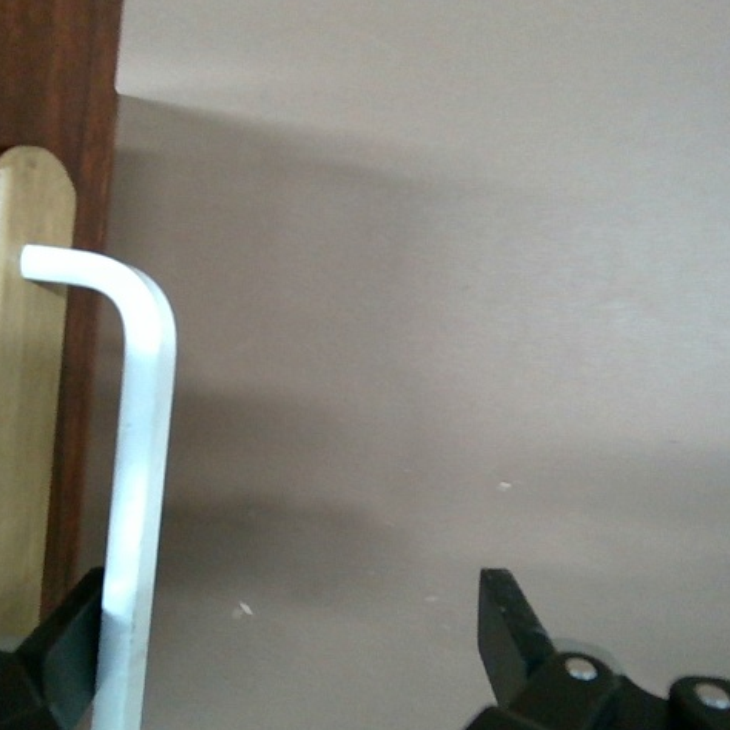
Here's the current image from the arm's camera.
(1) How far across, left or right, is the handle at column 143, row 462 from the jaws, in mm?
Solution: Left by 30mm.
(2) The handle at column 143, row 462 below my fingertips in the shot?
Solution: No.
